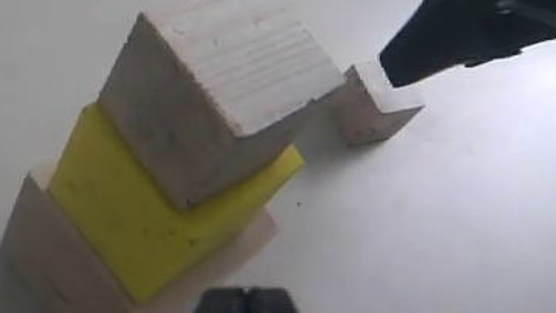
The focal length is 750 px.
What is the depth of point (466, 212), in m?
0.493
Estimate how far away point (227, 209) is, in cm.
25.3
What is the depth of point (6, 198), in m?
0.373
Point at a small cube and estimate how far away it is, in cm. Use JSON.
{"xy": [219, 79], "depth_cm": 21.8}
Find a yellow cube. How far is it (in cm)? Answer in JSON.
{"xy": [147, 240], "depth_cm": 26.1}
